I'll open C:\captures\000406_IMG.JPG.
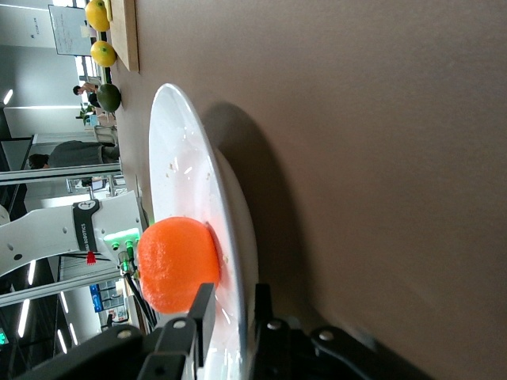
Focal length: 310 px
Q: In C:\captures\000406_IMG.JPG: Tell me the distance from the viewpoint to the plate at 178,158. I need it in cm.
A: 26.9 centimeters
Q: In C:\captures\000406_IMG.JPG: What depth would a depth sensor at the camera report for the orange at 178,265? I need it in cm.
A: 21.5 centimeters
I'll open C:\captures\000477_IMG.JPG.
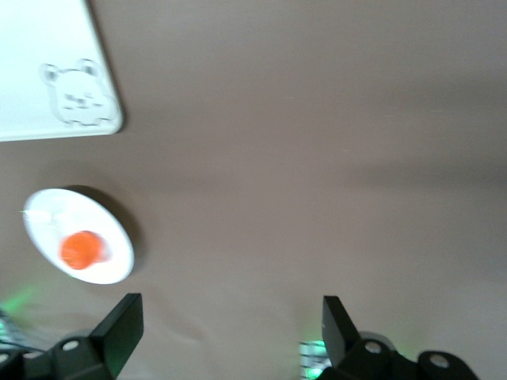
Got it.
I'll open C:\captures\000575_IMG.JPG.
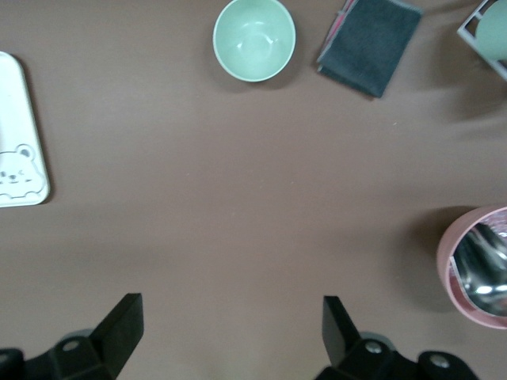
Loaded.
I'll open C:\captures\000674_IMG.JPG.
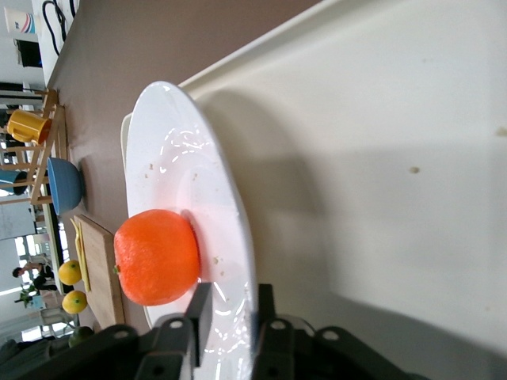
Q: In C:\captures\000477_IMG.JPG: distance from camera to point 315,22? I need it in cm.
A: 36.3 centimeters
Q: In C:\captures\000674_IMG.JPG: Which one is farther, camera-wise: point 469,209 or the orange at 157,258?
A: the orange at 157,258
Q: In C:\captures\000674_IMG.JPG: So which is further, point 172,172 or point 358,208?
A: point 172,172
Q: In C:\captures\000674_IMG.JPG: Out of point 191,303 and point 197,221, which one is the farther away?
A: point 197,221
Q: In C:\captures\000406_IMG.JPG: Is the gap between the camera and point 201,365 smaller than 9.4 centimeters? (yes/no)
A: no
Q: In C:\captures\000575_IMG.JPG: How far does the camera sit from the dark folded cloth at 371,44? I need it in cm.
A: 46.9 centimeters
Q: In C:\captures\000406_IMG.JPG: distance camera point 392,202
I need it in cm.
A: 9.6 centimeters
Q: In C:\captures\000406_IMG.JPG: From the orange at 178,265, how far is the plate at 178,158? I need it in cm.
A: 9.8 centimeters
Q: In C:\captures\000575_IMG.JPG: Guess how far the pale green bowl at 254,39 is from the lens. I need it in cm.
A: 48.4 centimeters
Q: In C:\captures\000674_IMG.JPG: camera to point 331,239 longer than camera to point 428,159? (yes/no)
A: yes
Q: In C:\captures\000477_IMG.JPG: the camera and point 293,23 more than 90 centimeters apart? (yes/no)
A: no
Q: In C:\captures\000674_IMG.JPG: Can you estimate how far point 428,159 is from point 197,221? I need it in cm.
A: 16.1 centimeters
